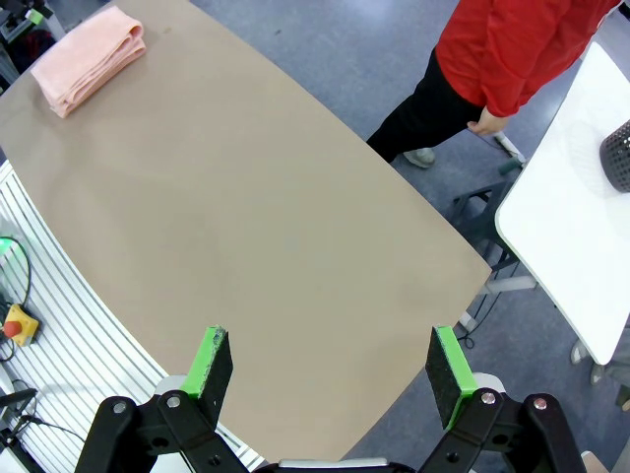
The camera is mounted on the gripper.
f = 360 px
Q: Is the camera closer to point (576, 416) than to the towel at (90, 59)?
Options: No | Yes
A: No
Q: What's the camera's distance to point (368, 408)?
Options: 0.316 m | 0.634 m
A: 0.634 m
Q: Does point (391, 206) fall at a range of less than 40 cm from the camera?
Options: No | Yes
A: No
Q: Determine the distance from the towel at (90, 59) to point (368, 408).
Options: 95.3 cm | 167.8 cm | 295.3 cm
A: 95.3 cm
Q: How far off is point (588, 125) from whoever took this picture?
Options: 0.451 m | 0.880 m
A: 0.880 m
